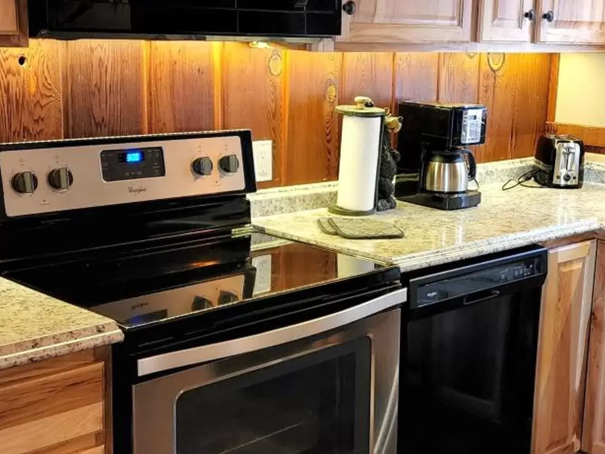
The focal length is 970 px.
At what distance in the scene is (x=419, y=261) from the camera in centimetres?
241

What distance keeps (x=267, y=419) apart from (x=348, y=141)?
39.0 inches

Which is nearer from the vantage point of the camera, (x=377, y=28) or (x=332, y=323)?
(x=332, y=323)

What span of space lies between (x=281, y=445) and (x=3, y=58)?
1.08 meters

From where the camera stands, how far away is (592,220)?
2.95 meters

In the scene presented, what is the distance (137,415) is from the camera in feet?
6.12

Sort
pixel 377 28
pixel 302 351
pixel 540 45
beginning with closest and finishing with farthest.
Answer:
pixel 302 351 → pixel 377 28 → pixel 540 45

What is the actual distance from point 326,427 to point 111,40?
105cm

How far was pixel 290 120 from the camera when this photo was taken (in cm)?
289

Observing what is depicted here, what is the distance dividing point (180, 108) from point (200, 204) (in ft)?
0.87

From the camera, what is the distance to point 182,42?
101 inches

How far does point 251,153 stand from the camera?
2652mm

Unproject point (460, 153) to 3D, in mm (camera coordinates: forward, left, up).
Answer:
(3034, -500, 231)

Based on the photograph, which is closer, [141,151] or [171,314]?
[171,314]

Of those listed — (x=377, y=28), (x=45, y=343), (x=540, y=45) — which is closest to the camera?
(x=45, y=343)

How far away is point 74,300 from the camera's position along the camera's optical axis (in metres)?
1.99

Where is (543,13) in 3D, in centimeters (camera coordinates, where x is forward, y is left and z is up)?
(317, -80, 71)

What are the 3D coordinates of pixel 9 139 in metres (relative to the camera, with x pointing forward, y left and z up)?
(2.31, 0.67, 0.20)

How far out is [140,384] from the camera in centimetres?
185

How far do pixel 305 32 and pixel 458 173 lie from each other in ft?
2.82

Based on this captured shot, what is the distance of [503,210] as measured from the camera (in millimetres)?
3045

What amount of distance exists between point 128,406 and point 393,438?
80 cm
